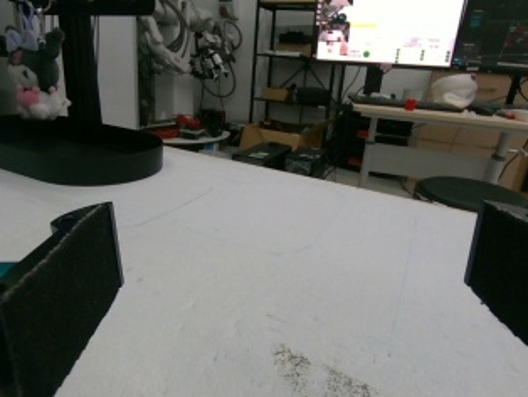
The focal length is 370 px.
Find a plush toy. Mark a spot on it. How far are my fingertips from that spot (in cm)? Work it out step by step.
Where the fingertips would meet: at (282, 222), depth ≈ 11.2 cm
Plush toy: at (34, 73), depth ≈ 49.2 cm
Ahead = object depth − fingertip depth = 49.2 − 11.2 = 38.0 cm
Right of the fingertips ≈ -30.6 cm
Down from the fingertips ≈ -18.0 cm
Straight-line distance = √(ahead² + right² + down²) = √(38.0² + (-30.6)² + (-18.0)²) = 52.0 cm
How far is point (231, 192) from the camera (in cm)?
38.8
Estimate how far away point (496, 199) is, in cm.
102.9
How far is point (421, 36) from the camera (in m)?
1.54
